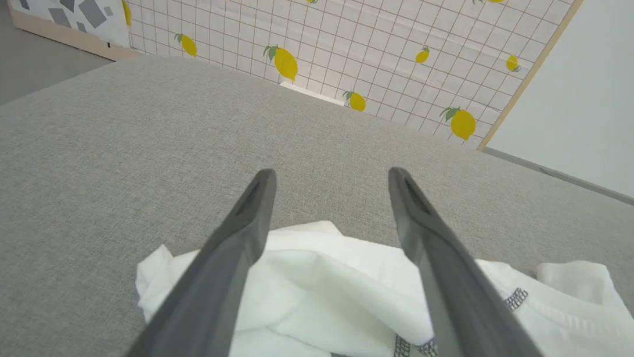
Work out how far pixel 482,225 is from the camera's viewpoint. [m]
approximately 0.268 m
Work out how far pixel 45,224 is from the camera's viewpoint. [m]
approximately 0.178 m
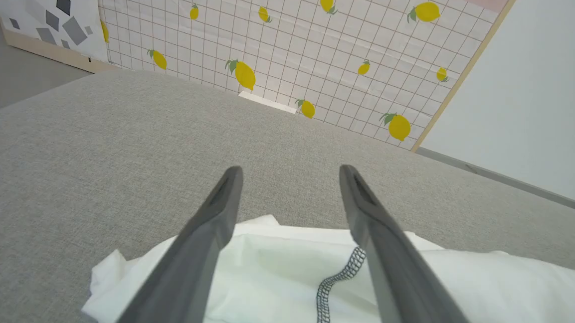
Work out how far pixel 173,274 is from the camera's viewpoint. [m]
approximately 0.062 m
Work out how far pixel 263,214 is from the camera's viewpoint. [m]
approximately 0.216 m
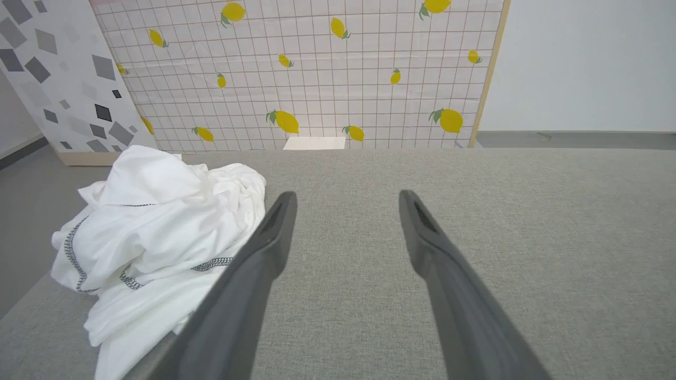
Work out how far pixel 216,102 is from the camera's viewpoint. [m]
approximately 0.939 m
Work out how far pixel 244,13 is from the camera's viewpoint. [m]
approximately 0.765 m
